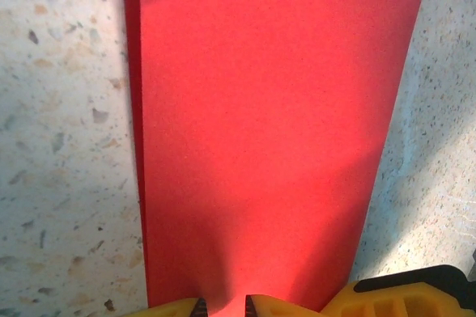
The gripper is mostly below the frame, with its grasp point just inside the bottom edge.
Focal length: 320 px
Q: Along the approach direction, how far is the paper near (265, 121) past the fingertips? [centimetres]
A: Estimated 2.1 centimetres.
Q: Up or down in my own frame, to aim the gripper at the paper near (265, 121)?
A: Move the gripper up.
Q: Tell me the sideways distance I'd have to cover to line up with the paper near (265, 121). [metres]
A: Maybe 0.012 metres right.
